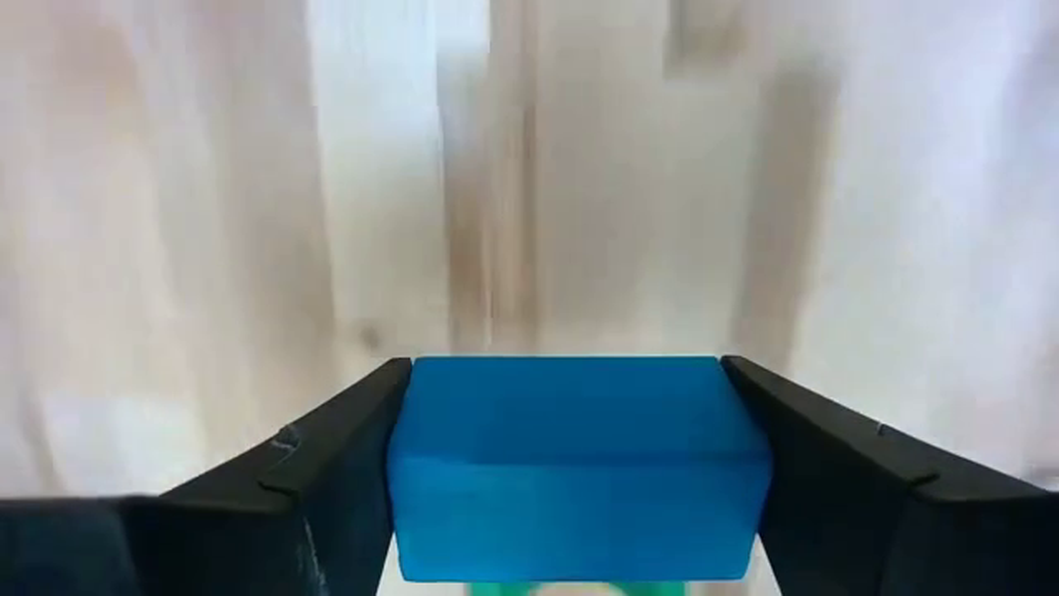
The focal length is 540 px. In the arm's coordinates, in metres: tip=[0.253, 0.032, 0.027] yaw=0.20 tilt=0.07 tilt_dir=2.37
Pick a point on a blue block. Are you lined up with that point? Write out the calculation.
Blue block: at (583, 464)
Going straight down, the gripper lands at: (579, 385)
Offset right in the image ≈ -0.001 m
Offset up in the image ≈ 0.002 m
Image right, in the arm's axes = (cos(yaw), sin(yaw)) = (cos(0.20), sin(0.20)) = (0.980, 0.199)
Image up, in the arm's axes = (-sin(yaw), cos(yaw)) = (-0.199, 0.980)
Move = offset right × image right + offset up × image up = -0.001 × (0.980, 0.199) + 0.002 × (-0.199, 0.980) = (-0.001, 0.002) m
Goal = tip + move = (0.253, 0.032) + (-0.001, 0.002) = (0.252, 0.034) m
Distance to move = √((-0.001)² + 0.002²) = 0.002 m
Lined up (within 0.02 m)? 0.002 < 0.02, so yes
